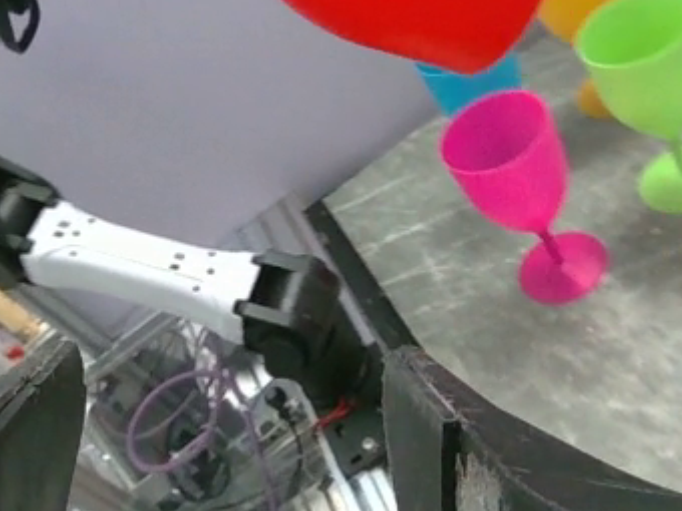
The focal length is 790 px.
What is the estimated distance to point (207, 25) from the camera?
2.626 feet

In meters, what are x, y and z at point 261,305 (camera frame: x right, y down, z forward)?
(-0.062, 0.039, 0.608)

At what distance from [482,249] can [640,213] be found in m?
0.138

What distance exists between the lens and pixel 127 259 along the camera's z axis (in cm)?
56.1

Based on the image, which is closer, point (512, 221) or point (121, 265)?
point (121, 265)

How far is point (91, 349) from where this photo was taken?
94.7 centimetres

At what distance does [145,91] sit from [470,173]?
0.403 meters

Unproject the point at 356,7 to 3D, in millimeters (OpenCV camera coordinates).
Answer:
(5, -83, 267)

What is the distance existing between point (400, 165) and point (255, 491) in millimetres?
558

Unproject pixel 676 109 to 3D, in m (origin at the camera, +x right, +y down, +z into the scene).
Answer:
(0.239, -0.105, 0.590)

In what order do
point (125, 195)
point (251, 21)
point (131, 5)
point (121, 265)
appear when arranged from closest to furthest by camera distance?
point (121, 265) < point (131, 5) < point (251, 21) < point (125, 195)

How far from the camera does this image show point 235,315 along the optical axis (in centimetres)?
59.4

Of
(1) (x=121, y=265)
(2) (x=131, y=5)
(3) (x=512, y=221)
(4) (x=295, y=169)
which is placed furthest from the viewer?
(4) (x=295, y=169)

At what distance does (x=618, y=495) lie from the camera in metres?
0.078

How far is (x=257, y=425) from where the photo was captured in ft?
3.679

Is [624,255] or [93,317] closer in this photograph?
[624,255]

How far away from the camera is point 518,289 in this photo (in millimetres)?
699

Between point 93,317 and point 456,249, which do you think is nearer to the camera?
point 456,249

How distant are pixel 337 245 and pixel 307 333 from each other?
0.835ft

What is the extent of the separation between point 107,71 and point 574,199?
47.2cm

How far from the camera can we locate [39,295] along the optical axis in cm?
88.0

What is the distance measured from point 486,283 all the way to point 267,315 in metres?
0.225

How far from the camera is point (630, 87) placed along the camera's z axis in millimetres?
574
